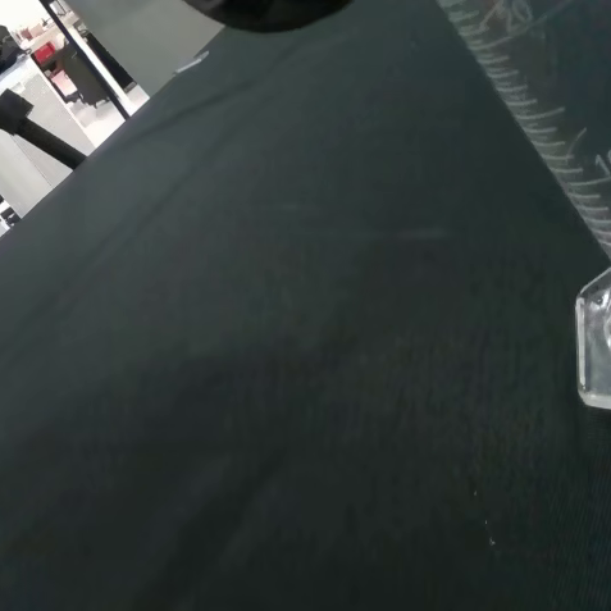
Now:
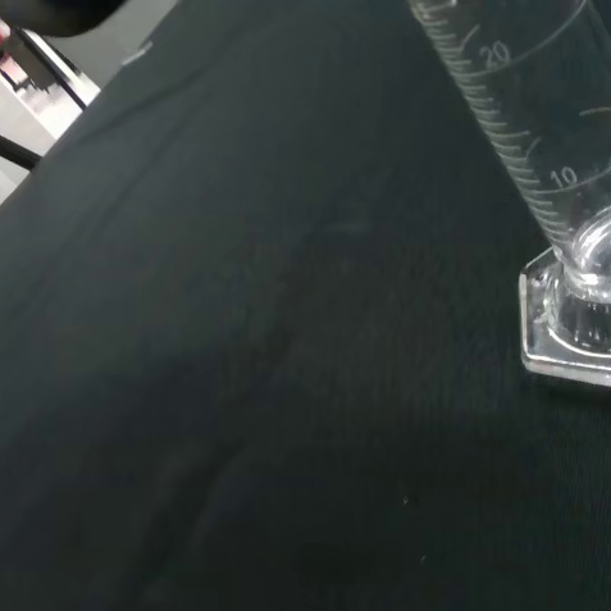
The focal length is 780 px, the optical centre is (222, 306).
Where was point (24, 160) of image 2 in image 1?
[68, 158]
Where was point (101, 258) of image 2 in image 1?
[141, 258]
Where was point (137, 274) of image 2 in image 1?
[179, 277]
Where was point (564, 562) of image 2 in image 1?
out of view
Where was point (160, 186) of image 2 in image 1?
[210, 190]
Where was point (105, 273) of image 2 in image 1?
[144, 274]
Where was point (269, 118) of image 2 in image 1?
[334, 127]
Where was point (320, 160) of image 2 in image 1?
[392, 171]
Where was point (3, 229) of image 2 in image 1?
[40, 225]
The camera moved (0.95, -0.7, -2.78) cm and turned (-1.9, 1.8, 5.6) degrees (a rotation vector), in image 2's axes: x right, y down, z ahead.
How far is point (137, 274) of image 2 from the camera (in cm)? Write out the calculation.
Match in image 1: (179, 277)
Lens distortion: small
With the camera's turn undone = (179, 277) rotated by (1.9, -1.8, -5.6) degrees = (150, 257)
Disparity in y = 257 - 274 = -17 px
Pixels from centre = 257 - 306 = -49 px
Depth = (focal length × move down - pixels from centre × move ahead) / disparity = (780 × (-0.7) - (-49) × (-2.78)) / (-17) = (-546 - 136.22) / (-17) = -682.22 / (-17) = 40.1 cm
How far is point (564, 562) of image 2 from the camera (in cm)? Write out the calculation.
Match in image 1: out of view, so can't triangulate
Depth ≈ 15.0 cm
